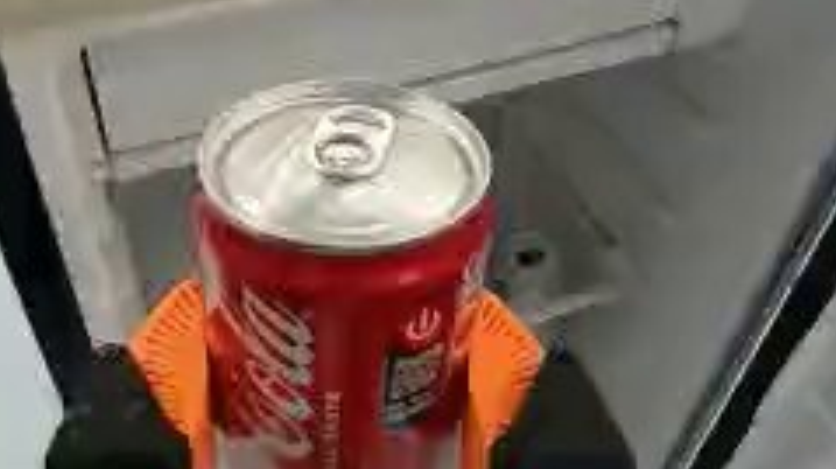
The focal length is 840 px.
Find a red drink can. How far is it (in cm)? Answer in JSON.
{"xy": [341, 211], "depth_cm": 15.4}
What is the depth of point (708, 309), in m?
0.610
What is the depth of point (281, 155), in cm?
16.5
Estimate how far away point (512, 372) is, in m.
0.163
